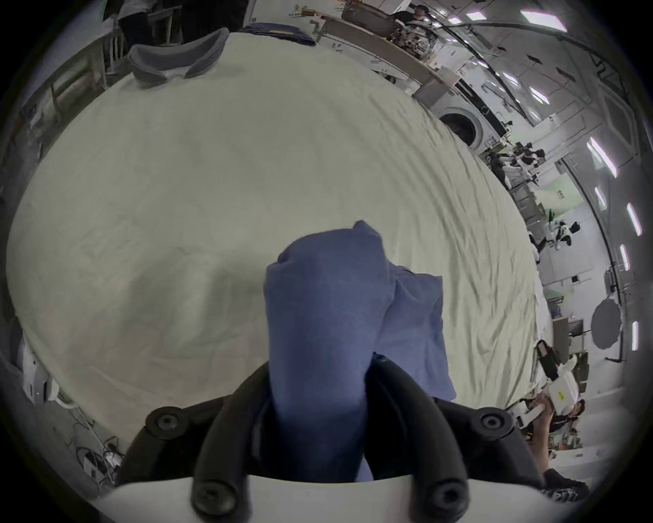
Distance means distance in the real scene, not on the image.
[request] Work out how far the spot at x=192, y=323 is from the spot at x=378, y=121. Answer in a sentence.
[reply] The vector from the spot at x=192, y=323 to the spot at x=378, y=121 has a length of 44.3cm.
[request] How much distance separates the camera from the spot at x=251, y=203? Answer in a sentence.
[reply] Seen from the camera, the spot at x=251, y=203 lies at a depth of 17.1cm.
[request] Is it the spot at x=378, y=121 or the spot at x=187, y=347 that's closer to the camera? Answer in a sentence.
[reply] Depth-wise, of the spot at x=378, y=121 and the spot at x=187, y=347, the nearer is the spot at x=187, y=347.
[request] Which object has the greater depth, the spot at x=306, y=195 or the spot at x=192, y=323? Answer in a sentence.
[reply] As for the spot at x=306, y=195 and the spot at x=192, y=323, the farther away is the spot at x=306, y=195.
[request] From the camera, how far is the spot at x=158, y=287? Answer in a sentence.
[reply] The spot at x=158, y=287 lies at roughly 11.9cm from the camera.
[request] Quick one: depth of the spot at x=308, y=194? Answer in a sentence.
[reply] Seen from the camera, the spot at x=308, y=194 lies at a depth of 20.1cm.
[request] What's the length of the vector from the spot at x=187, y=347 to the spot at x=308, y=194? Answer in a sentence.
[reply] The segment joining the spot at x=187, y=347 and the spot at x=308, y=194 has a length of 18.7cm.
